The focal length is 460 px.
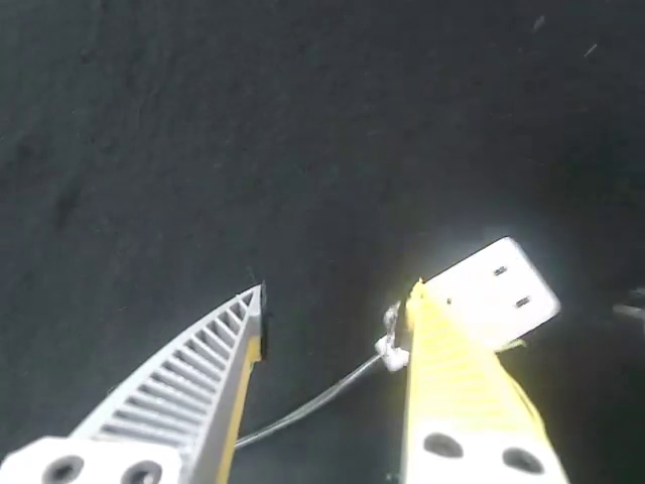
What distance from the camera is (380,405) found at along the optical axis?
0.16m

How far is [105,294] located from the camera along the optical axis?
0.586ft

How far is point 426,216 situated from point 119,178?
126 millimetres

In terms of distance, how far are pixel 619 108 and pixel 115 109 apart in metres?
0.21

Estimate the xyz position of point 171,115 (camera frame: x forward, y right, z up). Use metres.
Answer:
(0.198, -0.060, 0.051)

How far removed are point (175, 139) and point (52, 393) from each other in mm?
109

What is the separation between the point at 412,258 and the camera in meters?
0.17

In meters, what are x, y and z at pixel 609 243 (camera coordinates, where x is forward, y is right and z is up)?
(0.171, 0.111, -0.003)

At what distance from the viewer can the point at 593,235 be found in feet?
0.57

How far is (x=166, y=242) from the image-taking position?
7.20 inches

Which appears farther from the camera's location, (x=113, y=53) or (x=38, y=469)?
(x=113, y=53)

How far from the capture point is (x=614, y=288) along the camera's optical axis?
167 millimetres

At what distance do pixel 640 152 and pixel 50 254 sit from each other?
9.32 inches

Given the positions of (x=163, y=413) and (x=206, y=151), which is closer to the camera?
(x=163, y=413)

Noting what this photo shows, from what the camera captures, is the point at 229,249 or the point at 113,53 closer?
the point at 229,249

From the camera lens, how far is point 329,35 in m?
0.20

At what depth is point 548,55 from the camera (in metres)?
0.19

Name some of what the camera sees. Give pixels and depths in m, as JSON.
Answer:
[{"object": "white outlet block", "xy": [494, 291], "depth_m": 0.154}]
